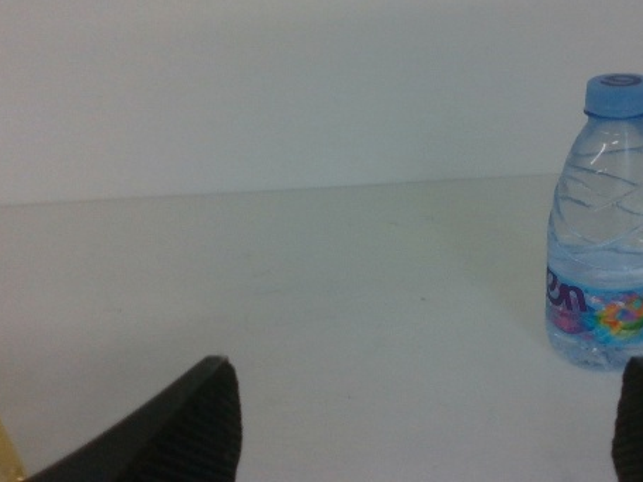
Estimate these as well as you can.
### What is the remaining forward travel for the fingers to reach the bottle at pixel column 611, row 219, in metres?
Approx. 0.217 m

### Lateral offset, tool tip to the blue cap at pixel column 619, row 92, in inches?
Right 4.0 in

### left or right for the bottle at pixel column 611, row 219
Right

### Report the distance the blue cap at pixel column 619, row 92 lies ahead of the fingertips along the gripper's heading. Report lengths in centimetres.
Approx. 21.6 cm

